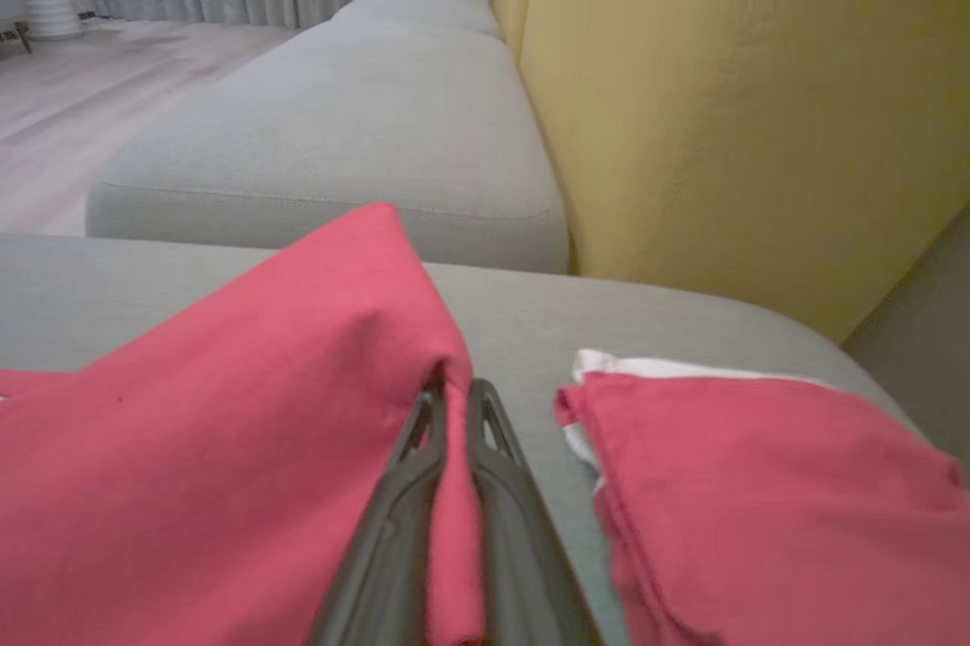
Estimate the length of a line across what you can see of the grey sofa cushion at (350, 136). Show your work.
Real size ≈ 49.5 cm
Opposite edges: (157, 121), (544, 152)
Apparent size = √((544 - 157)² + (152 - 121)²) = 388 px
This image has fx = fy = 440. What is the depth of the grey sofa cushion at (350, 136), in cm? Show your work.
Distance = focal length × real size / apparent size = 440 × 49.5 / 388 = 56.1 cm
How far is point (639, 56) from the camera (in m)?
0.432
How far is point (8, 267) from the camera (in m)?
0.266
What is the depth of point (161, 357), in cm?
13.8
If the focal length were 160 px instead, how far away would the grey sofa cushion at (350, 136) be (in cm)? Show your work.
Distance = focal length × real size / apparent size = 160 × 49.5 / 388 = 20.4 cm
